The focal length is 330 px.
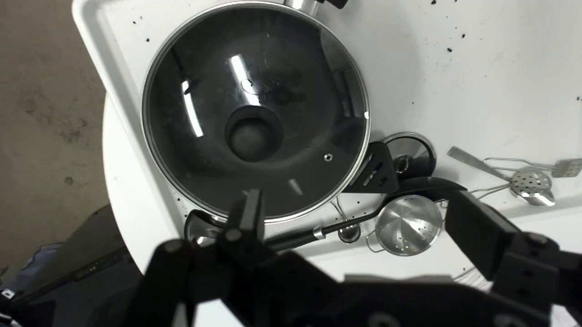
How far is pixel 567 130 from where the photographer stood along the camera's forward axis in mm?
466

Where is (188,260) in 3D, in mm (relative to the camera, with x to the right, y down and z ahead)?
(-32, 29, 101)

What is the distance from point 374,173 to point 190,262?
0.381 meters

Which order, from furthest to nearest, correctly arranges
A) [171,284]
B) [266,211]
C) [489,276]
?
[266,211], [489,276], [171,284]

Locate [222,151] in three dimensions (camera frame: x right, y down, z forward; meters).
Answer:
(-0.097, -0.018, 0.464)

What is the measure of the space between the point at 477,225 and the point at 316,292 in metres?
0.086

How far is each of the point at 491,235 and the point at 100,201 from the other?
60.91 inches

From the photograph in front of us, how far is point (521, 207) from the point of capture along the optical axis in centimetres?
50.8

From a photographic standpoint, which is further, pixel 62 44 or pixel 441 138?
pixel 62 44

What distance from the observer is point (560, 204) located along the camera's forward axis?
500 millimetres

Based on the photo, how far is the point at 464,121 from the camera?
1.533 ft

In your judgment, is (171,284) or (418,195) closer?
(171,284)

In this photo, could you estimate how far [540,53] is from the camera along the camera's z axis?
0.431 metres

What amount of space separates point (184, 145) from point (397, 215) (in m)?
0.302

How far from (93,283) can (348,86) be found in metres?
0.970

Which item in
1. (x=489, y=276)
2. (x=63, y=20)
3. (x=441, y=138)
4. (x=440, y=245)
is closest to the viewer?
(x=489, y=276)

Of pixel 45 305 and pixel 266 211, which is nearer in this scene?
pixel 266 211

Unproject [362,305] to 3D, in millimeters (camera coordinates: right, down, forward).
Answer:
(16, 33, 77)

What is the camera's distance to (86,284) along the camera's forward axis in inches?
37.99

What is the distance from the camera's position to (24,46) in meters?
1.157

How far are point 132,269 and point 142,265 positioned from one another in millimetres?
399

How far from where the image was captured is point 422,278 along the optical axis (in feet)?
1.869

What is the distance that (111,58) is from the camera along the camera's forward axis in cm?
45.0
